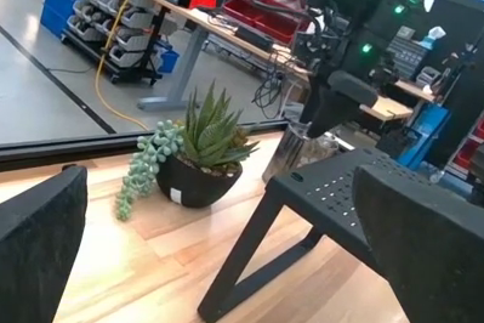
Forward distance along the approach axis, fingertips to the small green potted plant @ column 199, row 174, in cm? Answer: 27.3 cm
